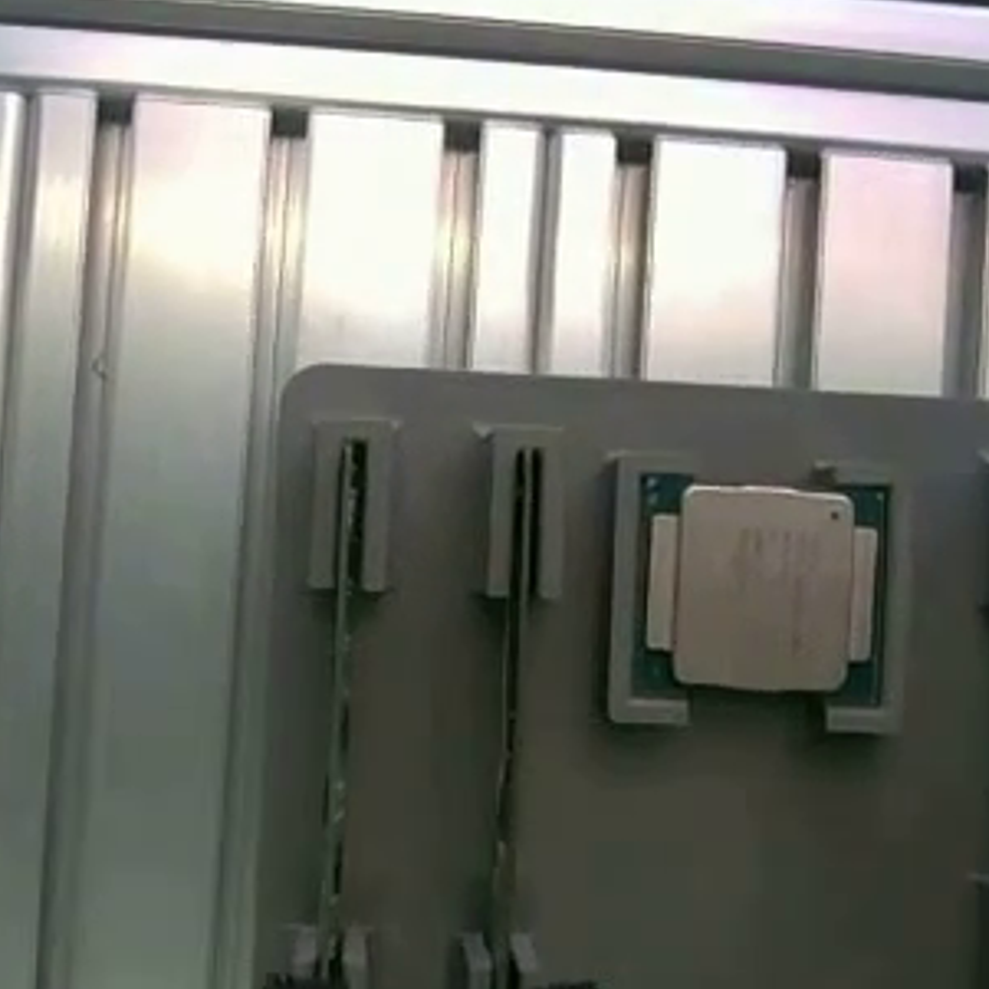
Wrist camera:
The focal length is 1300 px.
[request] Am I right that the square silver processor is wider than 2 centimeters? Return a boolean.
[reply] true
[request] Depth reading at the square silver processor (cm)?
[reply] 27.6
